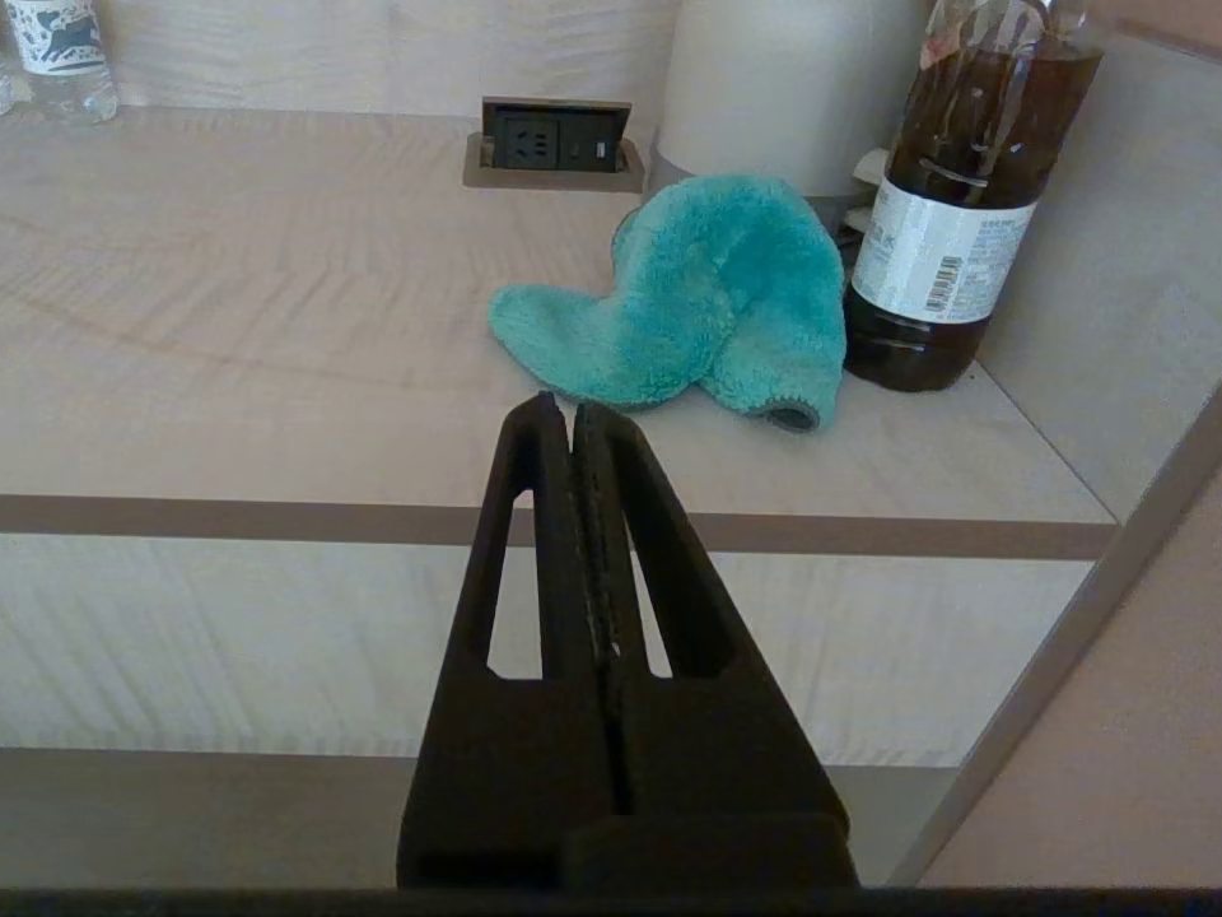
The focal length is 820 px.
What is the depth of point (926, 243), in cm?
31.9
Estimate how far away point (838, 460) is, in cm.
31.7
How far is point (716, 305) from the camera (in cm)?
35.4
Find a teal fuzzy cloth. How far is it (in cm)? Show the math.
Position in the image: (719, 313)
Edge pixels: (658, 403), (686, 180)
Size in pixels = sqrt((686 - 658)**2 + (403 - 180)**2) = 225 px
Real size ~ 9.7 cm
Depth = focal length * real size / size in pixels = 820 * 9.7 / 225 = 35.4 cm
